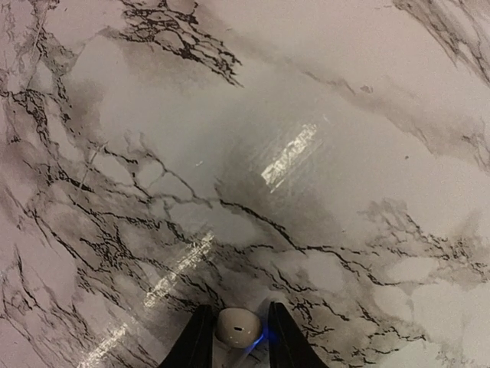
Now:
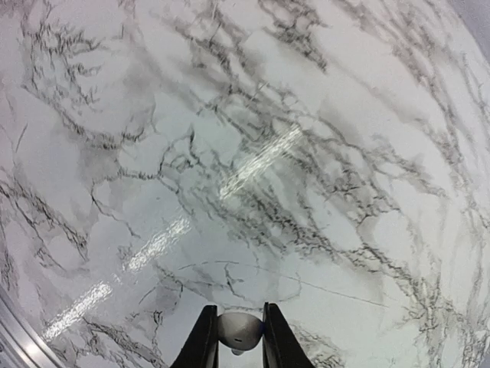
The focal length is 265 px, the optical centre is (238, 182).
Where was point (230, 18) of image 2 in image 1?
[55, 37]
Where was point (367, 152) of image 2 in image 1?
[353, 252]
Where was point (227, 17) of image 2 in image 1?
[53, 35]
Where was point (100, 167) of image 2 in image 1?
out of view
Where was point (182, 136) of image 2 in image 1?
[11, 263]
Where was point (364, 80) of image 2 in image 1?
[336, 76]
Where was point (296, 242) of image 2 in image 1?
out of view
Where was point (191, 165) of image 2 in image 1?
[30, 306]
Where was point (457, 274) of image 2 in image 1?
out of view
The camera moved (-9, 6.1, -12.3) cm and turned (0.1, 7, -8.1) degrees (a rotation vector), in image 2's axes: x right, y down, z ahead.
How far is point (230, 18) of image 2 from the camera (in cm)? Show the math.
In image 1: (55, 37)
Lens distortion: too large to triangulate
Depth by eye ≈ 21.4 cm
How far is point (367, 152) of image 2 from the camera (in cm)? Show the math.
In image 1: (353, 252)
Lens distortion: too large to triangulate
Depth by eye ≈ 22.4 cm
